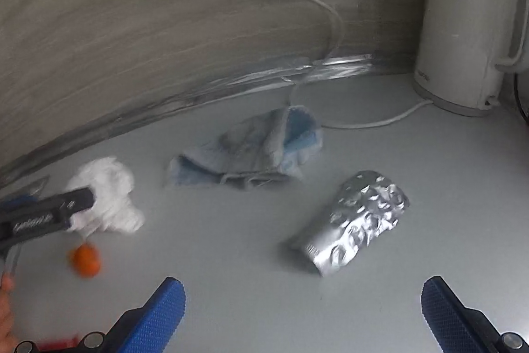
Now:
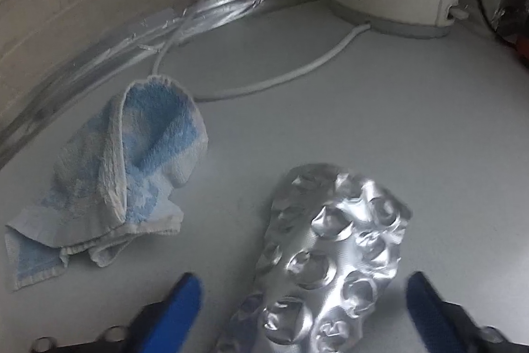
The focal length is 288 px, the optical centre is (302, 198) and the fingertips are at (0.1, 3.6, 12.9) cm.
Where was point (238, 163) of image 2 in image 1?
[333, 162]
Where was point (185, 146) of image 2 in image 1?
[309, 145]
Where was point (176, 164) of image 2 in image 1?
[302, 152]
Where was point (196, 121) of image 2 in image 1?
[318, 135]
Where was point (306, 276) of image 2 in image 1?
[352, 207]
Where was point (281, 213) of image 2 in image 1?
[348, 187]
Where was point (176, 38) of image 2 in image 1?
[306, 79]
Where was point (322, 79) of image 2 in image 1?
[390, 130]
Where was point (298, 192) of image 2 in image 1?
[358, 180]
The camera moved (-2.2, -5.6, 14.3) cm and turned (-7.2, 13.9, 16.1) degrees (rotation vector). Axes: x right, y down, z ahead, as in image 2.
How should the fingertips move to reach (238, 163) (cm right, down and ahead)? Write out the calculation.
In image 1: (333, 162)
Lens distortion: small
Corrected for the turn = (333, 162) rotated by (7.2, -13.9, -16.1) degrees = (247, 127)
Parallax in y = 127 - 163 = -36 px
Pixels from centre = 127 - 198 = -71 px
Depth = (focal length · move down - pixels from centre · move ahead) / parallax = (288 · (-5.6) - (-71) · 14.3) / (-36) = (-1612.8 - (-1015.3)) / (-36) = -597.5 / (-36) = 16.6 cm
Right of the camera = (x - centre x) · depth / focal length = (238 - 302) · 16.6 / 288 = -3.7 cm
Down from the camera = (y - centre y) · depth / focal length = (163 - 198) · 16.6 / 288 = -2.0 cm
Offset = (right, down, depth) - fingertips = (-3.7, -2.0, 16.6) - (0.1, 3.6, 12.9) = (-3.8, -5.6, 3.7) cm
If I closed now, would that point be between the fingertips? no
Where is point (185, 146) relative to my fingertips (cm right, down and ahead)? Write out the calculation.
In image 1: (309, 145)
Lens distortion: too large to triangulate
Depth by eye ≈ 14.3 cm
Right of the camera ≈ -6.2 cm
Down from the camera ≈ -2.8 cm
Offset = (right, down, depth) - fingertips = (-6.2, -2.8, 14.3) - (0.1, 3.6, 12.9) = (-6.3, -6.4, 1.4) cm
If I closed now, would that point be between the fingertips? no
